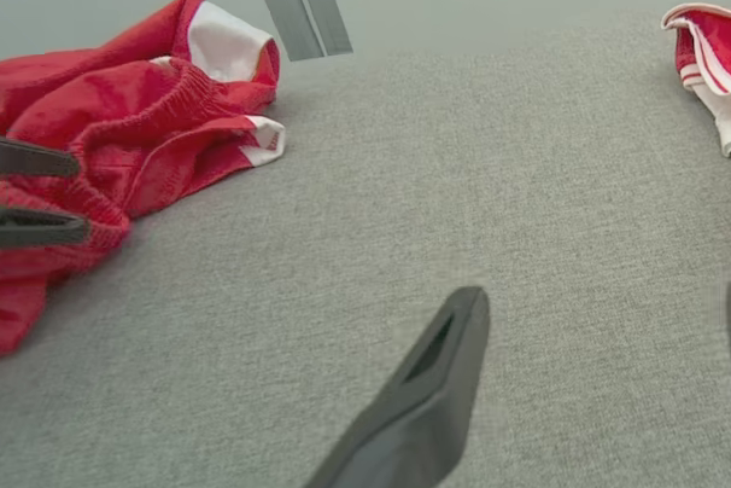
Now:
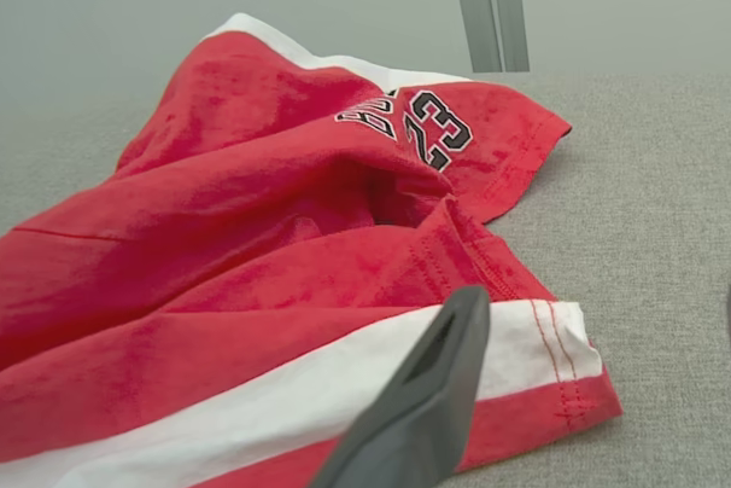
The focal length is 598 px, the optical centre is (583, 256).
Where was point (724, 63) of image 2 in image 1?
[554, 23]
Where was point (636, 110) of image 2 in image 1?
[436, 80]
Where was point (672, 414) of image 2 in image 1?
hidden
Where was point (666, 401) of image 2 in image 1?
hidden
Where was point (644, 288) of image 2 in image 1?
[437, 259]
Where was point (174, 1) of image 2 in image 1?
out of view
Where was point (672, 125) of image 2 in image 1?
[472, 90]
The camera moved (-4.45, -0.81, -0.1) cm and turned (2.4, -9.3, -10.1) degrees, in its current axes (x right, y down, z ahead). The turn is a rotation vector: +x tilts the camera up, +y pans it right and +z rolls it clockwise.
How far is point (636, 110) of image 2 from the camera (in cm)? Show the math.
Same point in image 1: (436, 80)
Lens distortion: small
Without the rotation = (436, 80) rotated by (-2.4, 9.3, 10.1) degrees = (566, 97)
Shift in x = 566 - 636 = -70 px
Pixels from centre = 566 - 583 = -17 px
Depth = (focal length * move right - pixels from centre * move ahead) / shift = (598 * (-4.45) - (-17) * (-0.1)) / (-70) = (-2661.1 - 1.7) / (-70) = -2662.8 / (-70) = 38.0 cm
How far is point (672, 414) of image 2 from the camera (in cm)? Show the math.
Same point in image 1: hidden, so can't triangulate
Depth by eye ~ 20.1 cm
